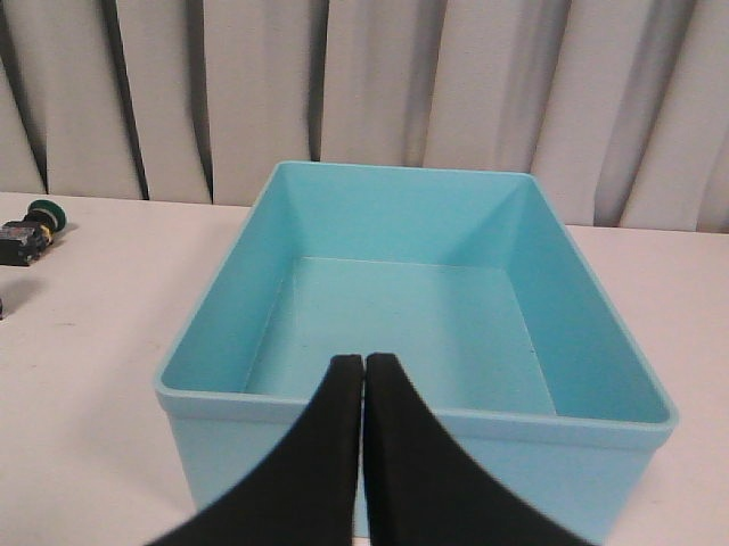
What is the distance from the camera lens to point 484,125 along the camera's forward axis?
1.948 feet

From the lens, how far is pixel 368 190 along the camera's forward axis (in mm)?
527

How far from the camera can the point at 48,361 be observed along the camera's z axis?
1.393 feet

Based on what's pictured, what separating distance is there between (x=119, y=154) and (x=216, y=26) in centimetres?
19.8

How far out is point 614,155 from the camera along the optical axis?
62.7cm

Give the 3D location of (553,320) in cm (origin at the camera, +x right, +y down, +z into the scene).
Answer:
(14.1, 4.4, 41.3)

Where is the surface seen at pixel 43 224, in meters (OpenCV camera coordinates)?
(-0.320, -0.035, 0.571)

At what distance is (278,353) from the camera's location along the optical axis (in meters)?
0.43

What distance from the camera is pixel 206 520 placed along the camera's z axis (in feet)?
0.20

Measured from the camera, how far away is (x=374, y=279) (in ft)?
1.75

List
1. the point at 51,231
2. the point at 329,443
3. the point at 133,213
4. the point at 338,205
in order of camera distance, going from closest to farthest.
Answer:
the point at 329,443, the point at 338,205, the point at 51,231, the point at 133,213

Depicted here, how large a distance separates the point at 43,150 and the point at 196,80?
0.726 feet

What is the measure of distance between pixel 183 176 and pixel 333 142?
18.5 cm

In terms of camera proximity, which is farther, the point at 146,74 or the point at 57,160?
the point at 57,160

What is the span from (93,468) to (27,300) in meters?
0.21

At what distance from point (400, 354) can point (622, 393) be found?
177 millimetres

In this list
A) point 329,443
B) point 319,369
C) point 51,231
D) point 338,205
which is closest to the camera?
point 329,443

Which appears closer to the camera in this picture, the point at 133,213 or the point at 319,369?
the point at 319,369

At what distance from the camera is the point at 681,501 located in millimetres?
336

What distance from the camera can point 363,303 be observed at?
50.0 centimetres

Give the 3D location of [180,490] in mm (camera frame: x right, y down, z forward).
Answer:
(-106, 136, 333)

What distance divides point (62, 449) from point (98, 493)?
0.151 ft

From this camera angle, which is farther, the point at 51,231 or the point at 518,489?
the point at 51,231
